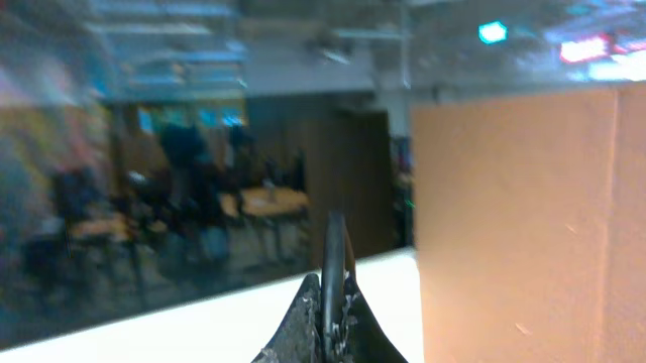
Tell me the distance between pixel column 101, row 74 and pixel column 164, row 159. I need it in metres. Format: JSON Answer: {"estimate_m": 0.64}
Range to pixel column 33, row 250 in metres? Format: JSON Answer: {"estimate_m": 1.98}
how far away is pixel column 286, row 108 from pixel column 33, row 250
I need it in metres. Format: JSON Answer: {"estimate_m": 1.78}
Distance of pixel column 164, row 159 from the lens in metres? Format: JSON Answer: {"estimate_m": 2.12}
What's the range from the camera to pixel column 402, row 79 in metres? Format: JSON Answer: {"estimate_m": 2.34}
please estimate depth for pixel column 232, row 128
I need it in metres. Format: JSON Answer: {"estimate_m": 2.13}
